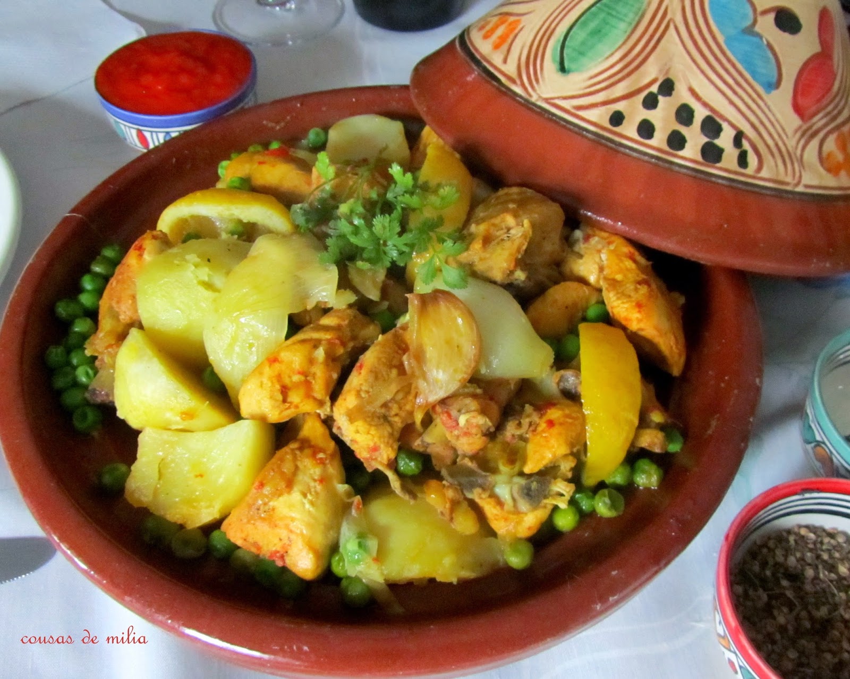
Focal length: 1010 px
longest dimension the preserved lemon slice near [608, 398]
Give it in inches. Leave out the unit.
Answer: 2.0
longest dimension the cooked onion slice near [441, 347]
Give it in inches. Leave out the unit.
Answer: 1.7
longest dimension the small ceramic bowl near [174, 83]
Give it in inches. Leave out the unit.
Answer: 3.1
